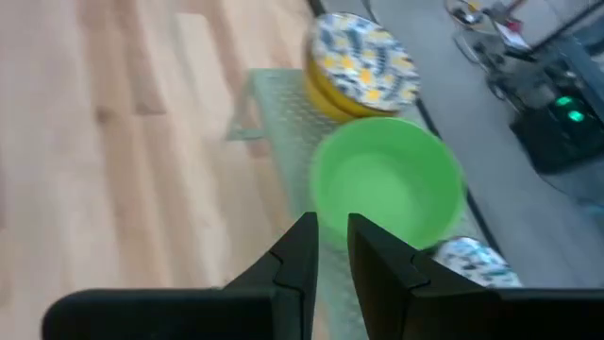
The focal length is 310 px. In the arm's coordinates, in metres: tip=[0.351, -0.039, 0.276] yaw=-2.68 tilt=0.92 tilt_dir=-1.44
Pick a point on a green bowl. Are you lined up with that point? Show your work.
Green bowl: pixel (387, 176)
Spot straight below the gripper: (210, 301)
Error right in the image: about 0.121 m
Error up in the image: about 0.099 m
Image right, in the arm's axes = (cos(yaw), sin(yaw)) = (cos(-2.68), sin(-2.68)) = (-0.895, -0.445)
Image up, in the arm's axes = (-sin(yaw), cos(yaw)) = (0.445, -0.895)
Move = error right * image right + error up * image up = 0.121 * (-0.895, -0.445) + 0.099 * (0.445, -0.895) = (-0.064, -0.142) m
Target = tip + move = (0.351, -0.039) + (-0.064, -0.142) = (0.287, -0.181) m
Length of the move = sqrt((-0.064)^2 + (-0.142)^2) = 0.156 m
Lined up (within 0.02 m)? 0.156 >= 0.02, so no
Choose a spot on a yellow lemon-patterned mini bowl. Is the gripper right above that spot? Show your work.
Yellow lemon-patterned mini bowl: pixel (361, 72)
Spot straight below the gripper: (210, 301)
Error right in the image: about 0.079 m
Error up in the image: about 0.184 m
Image right, in the arm's axes = (cos(yaw), sin(yaw)) = (cos(-2.68), sin(-2.68)) = (-0.895, -0.445)
Image up, in the arm's axes = (-sin(yaw), cos(yaw)) = (0.445, -0.895)
Move = error right * image right + error up * image up = 0.079 * (-0.895, -0.445) + 0.184 * (0.445, -0.895) = (0.011, -0.200) m
Target = tip + move = (0.351, -0.039) + (0.011, -0.200) = (0.362, -0.239) m
Length of the move = sqrt(0.011^2 + (-0.200)^2) = 0.200 m
Lined up (within 0.02 m)? 0.200 >= 0.02, so no
